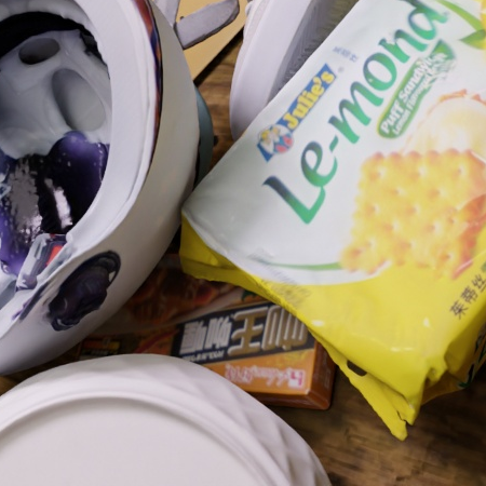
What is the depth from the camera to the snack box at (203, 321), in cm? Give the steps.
Edges: (80, 344), (331, 403)
Physical size across the view ≈ 14.0 cm
Size in pixels = √((331 - 80)² + (403 - 344)²) = 258 px
Focal length ≈ 990 px
Distance = focal length · physical size / size in pixels = 990 · 14.0 / 258 = 53.7 cm
